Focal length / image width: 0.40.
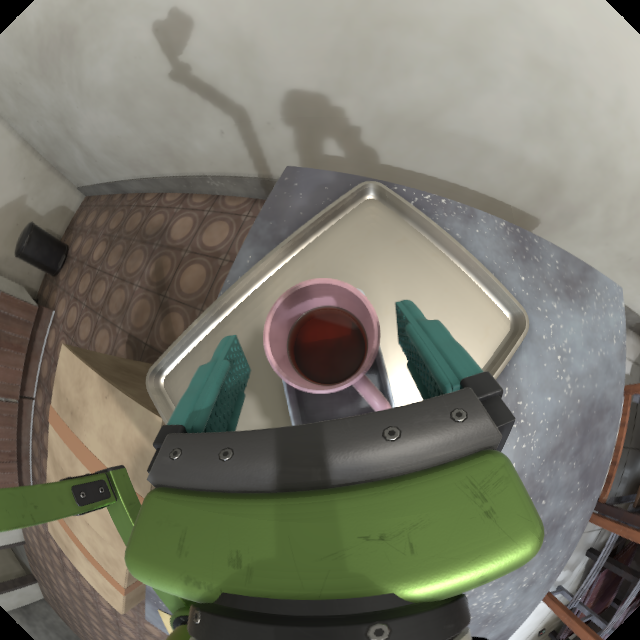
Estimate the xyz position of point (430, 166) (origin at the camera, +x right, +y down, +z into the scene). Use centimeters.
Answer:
(28.5, -39.6, 54.4)

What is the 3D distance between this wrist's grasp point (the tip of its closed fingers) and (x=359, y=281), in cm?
14.1

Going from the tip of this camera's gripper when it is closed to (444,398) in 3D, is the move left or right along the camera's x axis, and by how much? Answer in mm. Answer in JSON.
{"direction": "right", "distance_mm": 34}

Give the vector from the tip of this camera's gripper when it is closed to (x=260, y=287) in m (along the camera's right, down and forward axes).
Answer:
(-0.067, -0.048, 0.135)

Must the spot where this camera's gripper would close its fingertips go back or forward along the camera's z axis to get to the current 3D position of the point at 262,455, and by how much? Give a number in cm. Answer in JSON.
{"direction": "back", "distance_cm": 9.5}

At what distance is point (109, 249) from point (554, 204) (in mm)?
1828

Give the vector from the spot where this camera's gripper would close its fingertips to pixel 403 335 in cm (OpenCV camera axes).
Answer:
(4.7, -0.3, -1.5)

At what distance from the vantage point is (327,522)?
0.128 feet

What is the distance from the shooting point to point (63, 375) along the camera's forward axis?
37.3cm

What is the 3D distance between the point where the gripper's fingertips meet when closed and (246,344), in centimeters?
14.4

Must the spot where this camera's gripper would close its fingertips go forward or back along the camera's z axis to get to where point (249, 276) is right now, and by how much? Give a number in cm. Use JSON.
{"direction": "forward", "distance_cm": 12.5}

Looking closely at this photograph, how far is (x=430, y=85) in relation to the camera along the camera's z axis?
330 mm

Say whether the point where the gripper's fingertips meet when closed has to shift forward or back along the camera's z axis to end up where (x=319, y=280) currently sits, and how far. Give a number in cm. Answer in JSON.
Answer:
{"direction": "forward", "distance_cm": 2.8}

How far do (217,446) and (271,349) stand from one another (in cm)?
11.5

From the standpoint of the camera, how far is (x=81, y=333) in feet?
2.965

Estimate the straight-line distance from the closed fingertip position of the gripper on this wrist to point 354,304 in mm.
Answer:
56

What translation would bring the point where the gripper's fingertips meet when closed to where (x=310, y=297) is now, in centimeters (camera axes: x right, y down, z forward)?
(-0.7, -2.9, 5.0)

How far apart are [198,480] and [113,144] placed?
1388 mm

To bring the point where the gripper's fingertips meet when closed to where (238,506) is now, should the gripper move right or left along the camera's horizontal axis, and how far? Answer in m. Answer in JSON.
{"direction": "left", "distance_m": 0.017}

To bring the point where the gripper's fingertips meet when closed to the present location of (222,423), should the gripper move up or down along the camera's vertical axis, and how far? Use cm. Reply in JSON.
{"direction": "down", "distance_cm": 3.7}
